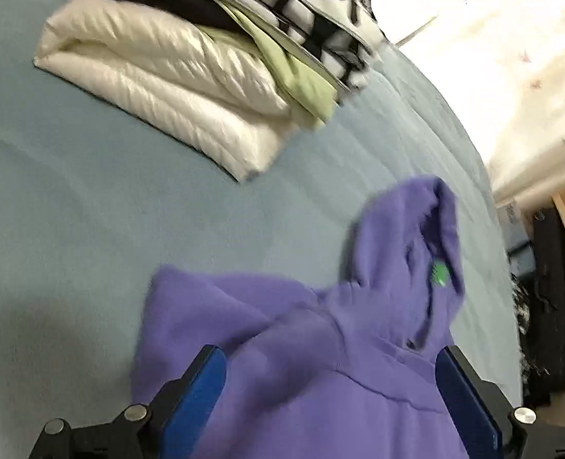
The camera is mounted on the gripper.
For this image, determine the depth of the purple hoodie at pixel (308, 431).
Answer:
About 21.3 cm
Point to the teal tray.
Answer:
No teal tray in this image
